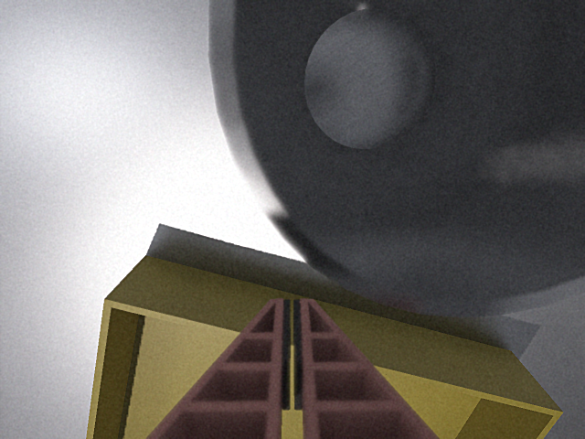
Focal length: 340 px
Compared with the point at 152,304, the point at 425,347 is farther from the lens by 1.0 in.
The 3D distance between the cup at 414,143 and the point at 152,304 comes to 4.4 in.
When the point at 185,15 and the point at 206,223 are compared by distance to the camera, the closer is the point at 185,15.
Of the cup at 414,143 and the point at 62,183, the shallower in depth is the cup at 414,143.
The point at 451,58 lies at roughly 4.5 in from the camera.
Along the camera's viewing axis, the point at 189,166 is 5.5 in out.
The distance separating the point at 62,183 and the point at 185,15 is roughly 3.3 in.
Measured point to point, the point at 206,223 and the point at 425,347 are 4.4 in apart.
